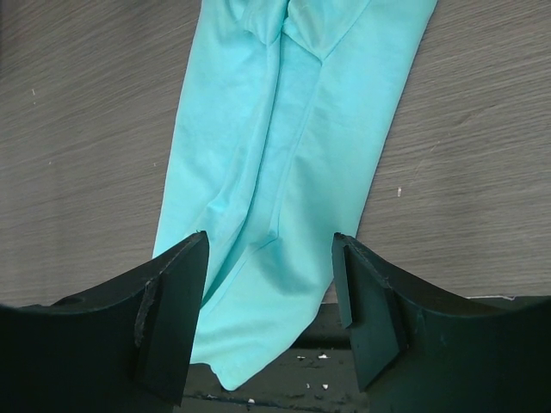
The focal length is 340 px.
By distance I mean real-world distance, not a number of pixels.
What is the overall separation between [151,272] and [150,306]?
1.6 centimetres

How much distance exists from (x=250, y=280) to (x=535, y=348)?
0.966 ft

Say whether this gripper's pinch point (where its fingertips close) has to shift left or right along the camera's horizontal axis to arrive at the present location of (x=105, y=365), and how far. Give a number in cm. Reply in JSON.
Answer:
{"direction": "left", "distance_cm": 3.0}

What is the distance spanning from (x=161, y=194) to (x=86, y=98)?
19.5cm

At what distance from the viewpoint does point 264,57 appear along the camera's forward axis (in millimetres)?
346

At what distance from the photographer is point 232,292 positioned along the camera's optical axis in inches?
13.15

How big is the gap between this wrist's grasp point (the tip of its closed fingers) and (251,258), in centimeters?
18.3

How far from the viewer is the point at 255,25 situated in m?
0.35

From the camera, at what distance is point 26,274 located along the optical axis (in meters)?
0.52

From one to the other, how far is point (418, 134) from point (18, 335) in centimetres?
30.3

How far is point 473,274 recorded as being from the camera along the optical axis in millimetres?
273

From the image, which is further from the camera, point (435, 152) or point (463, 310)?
point (435, 152)

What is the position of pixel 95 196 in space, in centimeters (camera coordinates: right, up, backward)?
(-24.7, 1.3, -45.5)

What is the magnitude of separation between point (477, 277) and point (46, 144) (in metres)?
0.58

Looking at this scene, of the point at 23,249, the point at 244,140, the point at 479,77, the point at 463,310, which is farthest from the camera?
the point at 23,249

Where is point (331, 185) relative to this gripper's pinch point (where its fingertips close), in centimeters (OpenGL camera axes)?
(5.4, 3.7, -16.7)

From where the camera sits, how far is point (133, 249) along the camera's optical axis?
0.42 metres

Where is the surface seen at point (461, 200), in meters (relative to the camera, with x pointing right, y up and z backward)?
(0.153, 0.004, -0.277)

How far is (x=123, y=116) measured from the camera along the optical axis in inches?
17.15

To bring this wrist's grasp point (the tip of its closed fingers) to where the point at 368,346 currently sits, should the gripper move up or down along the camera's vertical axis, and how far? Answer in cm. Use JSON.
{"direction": "down", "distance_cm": 2.5}

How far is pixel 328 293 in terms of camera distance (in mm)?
323

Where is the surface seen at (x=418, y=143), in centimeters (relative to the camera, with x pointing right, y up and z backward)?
(12.3, 5.5, -29.1)

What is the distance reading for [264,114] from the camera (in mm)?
340

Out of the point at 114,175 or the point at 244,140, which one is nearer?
the point at 244,140

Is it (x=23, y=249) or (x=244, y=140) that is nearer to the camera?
(x=244, y=140)

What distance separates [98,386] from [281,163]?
284 mm

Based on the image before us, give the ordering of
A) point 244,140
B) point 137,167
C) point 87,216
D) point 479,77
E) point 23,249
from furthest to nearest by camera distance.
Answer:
point 23,249 > point 87,216 > point 137,167 > point 244,140 > point 479,77
